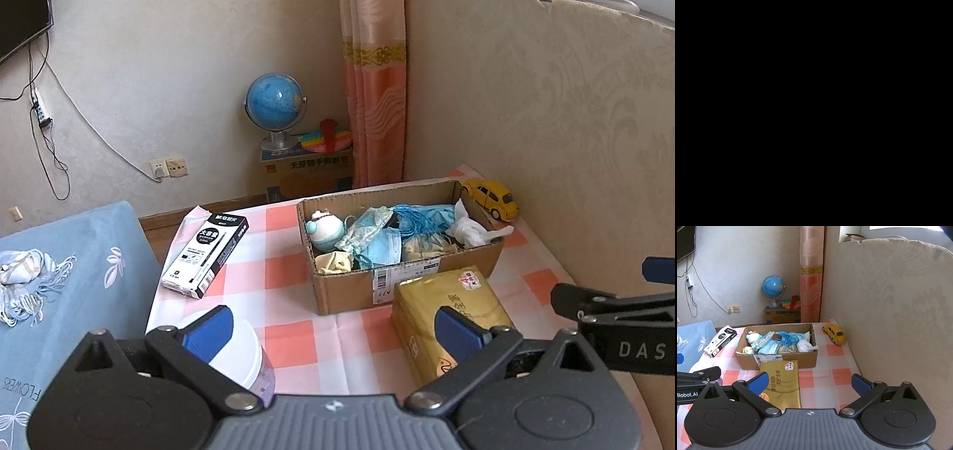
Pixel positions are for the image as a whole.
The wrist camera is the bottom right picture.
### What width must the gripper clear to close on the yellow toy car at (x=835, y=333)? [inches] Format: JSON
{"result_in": 2.1}

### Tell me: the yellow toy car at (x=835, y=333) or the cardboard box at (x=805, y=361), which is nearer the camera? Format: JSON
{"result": "cardboard box"}

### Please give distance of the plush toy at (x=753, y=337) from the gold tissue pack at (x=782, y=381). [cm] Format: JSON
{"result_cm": 20.3}

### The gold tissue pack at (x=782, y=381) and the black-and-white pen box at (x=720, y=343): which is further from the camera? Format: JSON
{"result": "black-and-white pen box"}

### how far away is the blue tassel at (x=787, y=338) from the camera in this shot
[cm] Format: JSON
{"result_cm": 39.5}

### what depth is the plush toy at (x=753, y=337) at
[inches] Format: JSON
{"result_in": 15.1}

